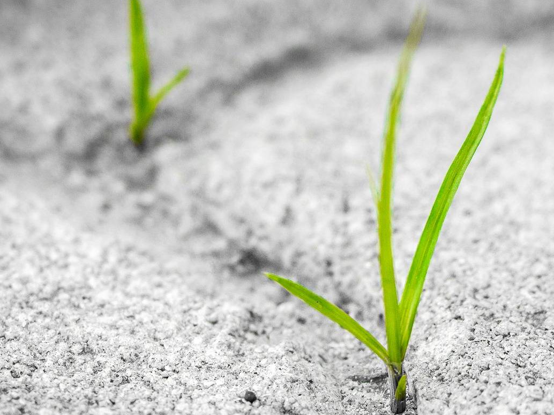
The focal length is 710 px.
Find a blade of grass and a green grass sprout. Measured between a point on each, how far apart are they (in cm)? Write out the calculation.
Blade of grass: pixel (386, 188), depth ≈ 10.3 cm
Green grass sprout: pixel (428, 238), depth ≈ 11.2 cm
Gap across the image ≈ 1.0 cm
Depth gap = 11.2 − 10.3 = 0.9 cm
Distance = √(gap across the image² + depth gap²) = √(1.0² + 0.9²) = 1.3 cm
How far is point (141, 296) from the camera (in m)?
0.139
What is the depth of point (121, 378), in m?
0.125
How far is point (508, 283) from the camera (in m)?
0.140
